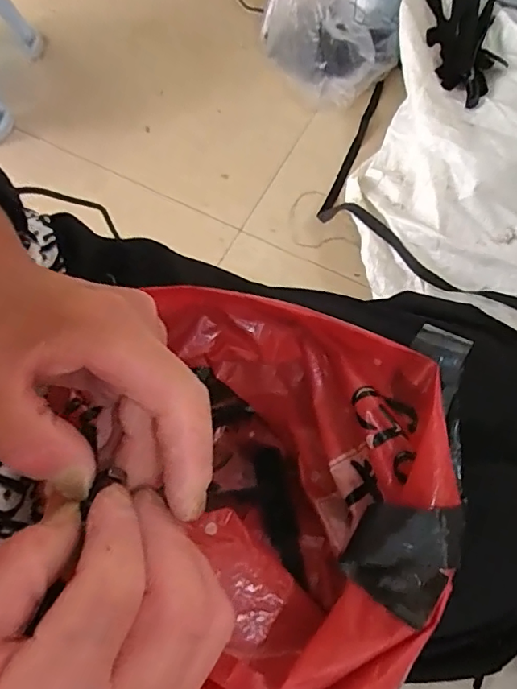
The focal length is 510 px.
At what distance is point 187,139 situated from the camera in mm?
895

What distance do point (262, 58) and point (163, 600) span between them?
954 millimetres

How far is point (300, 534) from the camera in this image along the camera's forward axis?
29.0cm

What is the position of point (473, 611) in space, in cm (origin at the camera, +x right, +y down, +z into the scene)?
(12.5, 15.4, 27.7)

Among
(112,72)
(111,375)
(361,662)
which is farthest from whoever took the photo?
(112,72)

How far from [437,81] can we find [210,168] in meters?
0.38

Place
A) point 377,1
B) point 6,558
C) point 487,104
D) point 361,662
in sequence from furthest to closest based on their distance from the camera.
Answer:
point 377,1
point 487,104
point 361,662
point 6,558

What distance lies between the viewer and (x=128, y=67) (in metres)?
0.98

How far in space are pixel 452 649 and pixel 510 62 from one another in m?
0.68

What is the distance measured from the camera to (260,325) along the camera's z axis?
0.30 m

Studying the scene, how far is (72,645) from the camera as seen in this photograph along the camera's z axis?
0.13m

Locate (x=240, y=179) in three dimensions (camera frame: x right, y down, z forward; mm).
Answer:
(-20, -264, 838)

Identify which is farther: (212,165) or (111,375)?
(212,165)

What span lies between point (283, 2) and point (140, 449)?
846mm

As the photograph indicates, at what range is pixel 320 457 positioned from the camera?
0.990 ft

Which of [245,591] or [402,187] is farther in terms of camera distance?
[402,187]

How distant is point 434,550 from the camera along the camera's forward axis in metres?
0.21

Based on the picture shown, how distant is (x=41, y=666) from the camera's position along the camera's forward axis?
0.13m

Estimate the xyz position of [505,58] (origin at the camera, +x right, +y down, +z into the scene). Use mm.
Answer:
(326, -376, 628)

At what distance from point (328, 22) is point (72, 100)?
0.46 meters

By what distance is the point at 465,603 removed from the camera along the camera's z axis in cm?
27.7

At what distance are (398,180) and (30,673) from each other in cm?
65.1

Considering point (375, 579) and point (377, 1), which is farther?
point (377, 1)
